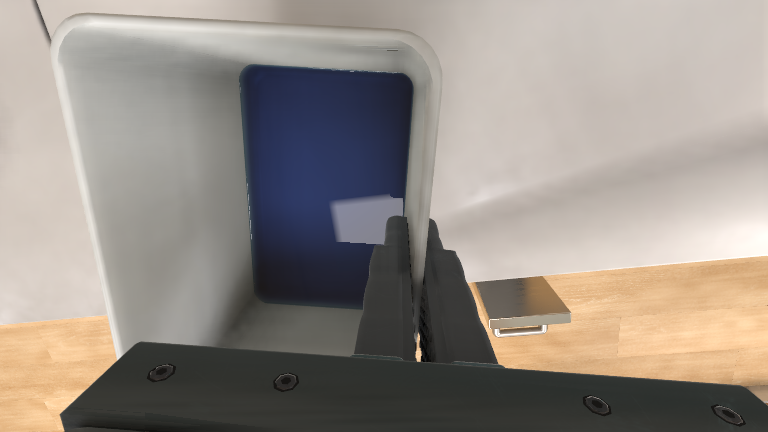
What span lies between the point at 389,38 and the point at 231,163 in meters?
0.166

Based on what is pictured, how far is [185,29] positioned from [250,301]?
0.717 ft

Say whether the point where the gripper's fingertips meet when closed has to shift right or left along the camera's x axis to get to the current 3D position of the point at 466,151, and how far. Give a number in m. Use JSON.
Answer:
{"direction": "right", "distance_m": 0.058}

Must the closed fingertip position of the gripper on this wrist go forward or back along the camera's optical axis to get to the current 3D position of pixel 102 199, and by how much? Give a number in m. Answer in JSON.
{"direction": "back", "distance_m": 0.074}

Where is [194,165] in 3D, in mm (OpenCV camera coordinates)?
(-102, -27, 194)

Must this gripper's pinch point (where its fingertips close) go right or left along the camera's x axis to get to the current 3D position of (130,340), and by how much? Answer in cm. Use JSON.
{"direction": "left", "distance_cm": 12.3}

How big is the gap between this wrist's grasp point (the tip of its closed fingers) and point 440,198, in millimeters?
134

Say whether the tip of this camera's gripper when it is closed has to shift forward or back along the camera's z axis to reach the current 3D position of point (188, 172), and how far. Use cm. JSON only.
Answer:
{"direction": "back", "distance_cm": 1.9}

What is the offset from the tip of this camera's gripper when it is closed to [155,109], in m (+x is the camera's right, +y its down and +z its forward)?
(-0.116, -0.059, -0.048)

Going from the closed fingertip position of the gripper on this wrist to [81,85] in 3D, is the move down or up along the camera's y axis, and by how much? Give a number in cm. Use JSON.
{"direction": "up", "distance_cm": 5.6}

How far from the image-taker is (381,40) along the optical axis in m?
0.108

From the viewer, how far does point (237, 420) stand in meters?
0.060

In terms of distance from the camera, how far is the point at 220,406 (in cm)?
6.2

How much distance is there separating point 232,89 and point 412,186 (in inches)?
5.57

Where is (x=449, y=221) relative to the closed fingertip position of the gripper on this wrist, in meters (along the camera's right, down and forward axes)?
(0.047, -0.006, 0.132)

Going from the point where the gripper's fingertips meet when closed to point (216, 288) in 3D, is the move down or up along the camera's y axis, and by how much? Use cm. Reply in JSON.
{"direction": "down", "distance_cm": 3.4}

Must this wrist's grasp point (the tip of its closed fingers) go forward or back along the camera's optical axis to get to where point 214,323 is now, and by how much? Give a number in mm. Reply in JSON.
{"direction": "forward", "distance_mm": 20}

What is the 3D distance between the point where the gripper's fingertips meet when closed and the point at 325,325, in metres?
0.113

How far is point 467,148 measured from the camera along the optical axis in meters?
0.317

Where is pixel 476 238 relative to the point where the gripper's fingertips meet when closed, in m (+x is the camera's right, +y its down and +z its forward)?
(0.073, 0.010, 0.136)
